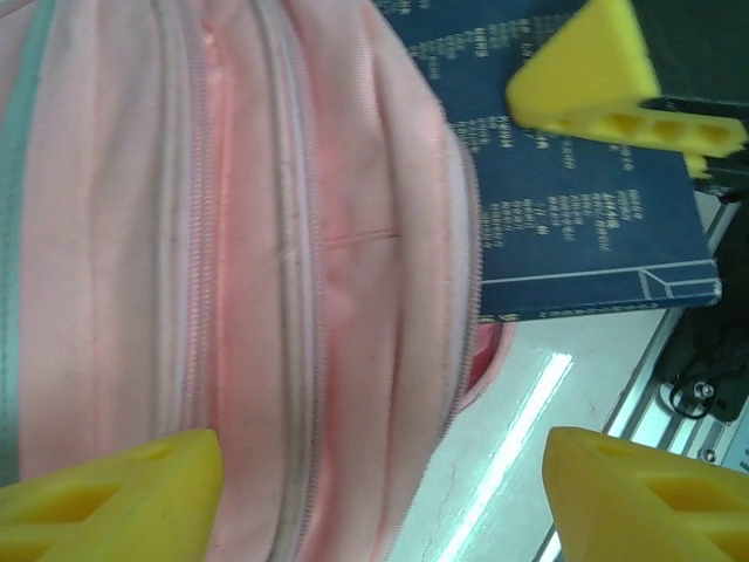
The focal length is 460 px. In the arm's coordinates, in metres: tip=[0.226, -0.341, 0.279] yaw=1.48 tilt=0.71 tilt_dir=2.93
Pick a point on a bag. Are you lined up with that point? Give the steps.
Bag: pixel (240, 254)
Going straight down, the gripper lands at: (370, 439)
Gap right in the image ≈ -0.037 m
Gap up in the image ≈ 0.050 m
Image right, in the arm's axes = (cos(yaw), sin(yaw)) = (cos(1.48), sin(1.48)) = (0.091, 0.996)
Image up, in the arm's axes = (-sin(yaw), cos(yaw)) = (-0.996, 0.091)
Move = gap right * image right + gap up * image up = -0.037 * (0.091, 0.996) + 0.050 * (-0.996, 0.091) = (-0.053, -0.032) m
Goal = tip + move = (0.226, -0.341) + (-0.053, -0.032) = (0.173, -0.373) m
Length of the move = sqrt((-0.053)^2 + (-0.032)^2) = 0.062 m
Lined up (within 0.02 m)? 0.062 >= 0.02, so no
